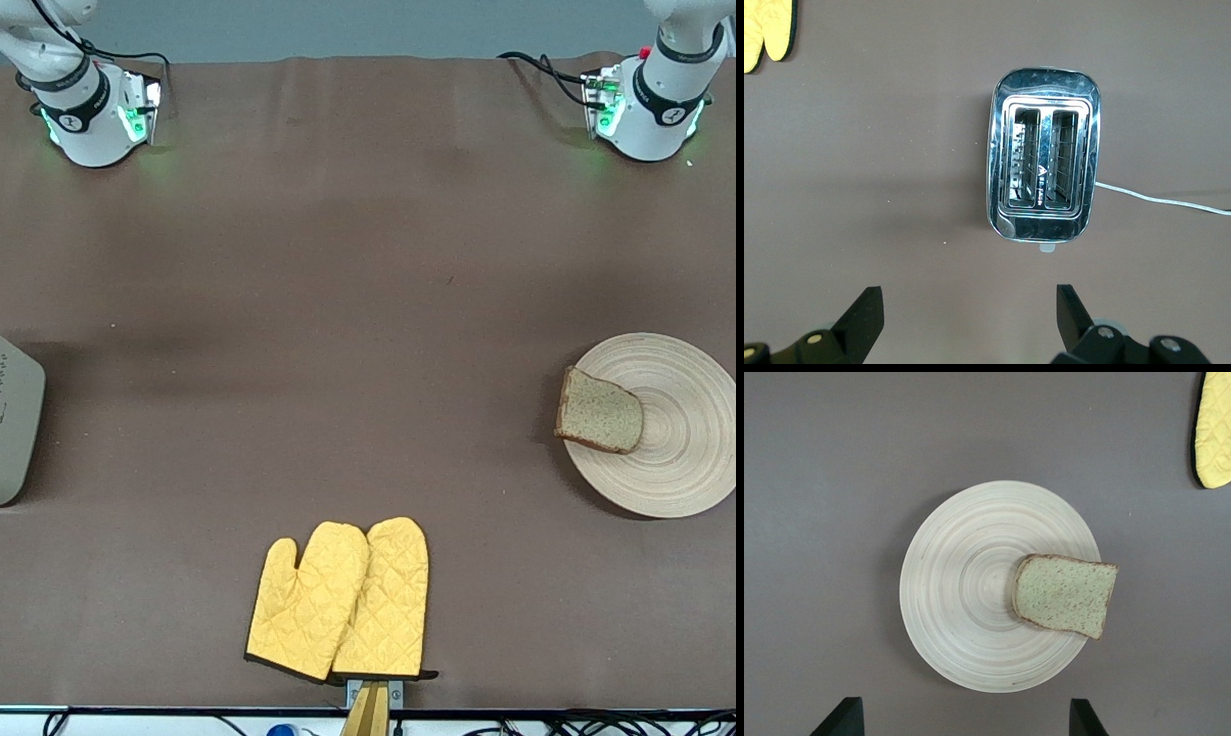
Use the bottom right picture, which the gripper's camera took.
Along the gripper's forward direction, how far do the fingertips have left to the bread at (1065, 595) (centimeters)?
Approx. 35.0 centimeters.

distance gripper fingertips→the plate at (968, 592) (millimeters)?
It measures 345 millimeters.

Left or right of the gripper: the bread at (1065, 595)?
I'd say right.

